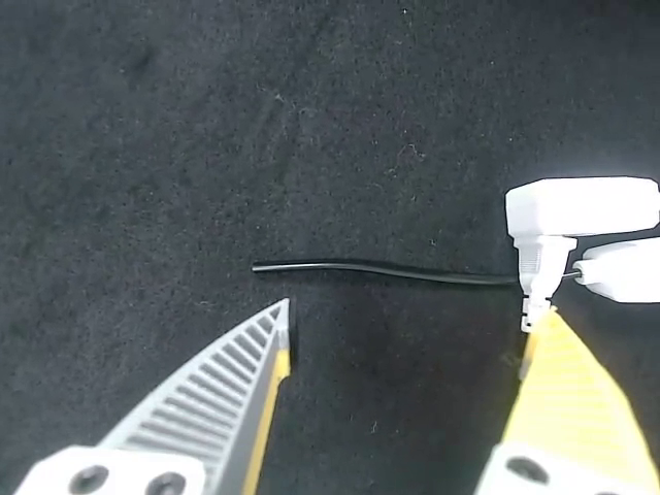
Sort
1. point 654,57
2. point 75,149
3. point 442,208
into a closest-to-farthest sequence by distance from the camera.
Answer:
point 75,149 → point 442,208 → point 654,57

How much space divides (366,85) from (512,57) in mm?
67

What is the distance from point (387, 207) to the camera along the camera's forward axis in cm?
18.4

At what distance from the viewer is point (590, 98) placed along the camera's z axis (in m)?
0.206

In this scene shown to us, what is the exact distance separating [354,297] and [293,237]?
0.032 metres

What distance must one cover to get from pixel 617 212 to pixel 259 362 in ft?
0.477

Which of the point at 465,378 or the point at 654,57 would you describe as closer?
the point at 465,378

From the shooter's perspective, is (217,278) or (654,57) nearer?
(217,278)

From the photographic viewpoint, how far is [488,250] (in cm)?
19.0

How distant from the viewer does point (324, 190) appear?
180 mm

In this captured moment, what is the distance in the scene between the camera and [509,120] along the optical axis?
0.198 metres

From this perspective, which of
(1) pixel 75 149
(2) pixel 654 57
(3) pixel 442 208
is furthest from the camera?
(2) pixel 654 57

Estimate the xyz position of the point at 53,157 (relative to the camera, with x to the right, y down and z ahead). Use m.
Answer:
(-0.093, -0.030, 0.165)

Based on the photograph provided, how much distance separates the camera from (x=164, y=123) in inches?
6.80

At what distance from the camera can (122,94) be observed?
0.171 meters

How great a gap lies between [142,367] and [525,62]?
19.6 cm

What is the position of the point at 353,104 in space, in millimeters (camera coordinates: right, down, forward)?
(14, -54, 186)

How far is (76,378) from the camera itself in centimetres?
15.9

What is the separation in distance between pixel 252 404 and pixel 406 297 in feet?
0.330

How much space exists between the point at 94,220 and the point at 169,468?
0.118 m

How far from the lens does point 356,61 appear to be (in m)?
0.188

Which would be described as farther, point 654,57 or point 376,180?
point 654,57

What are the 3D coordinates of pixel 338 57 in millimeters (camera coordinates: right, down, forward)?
(8, -73, 187)
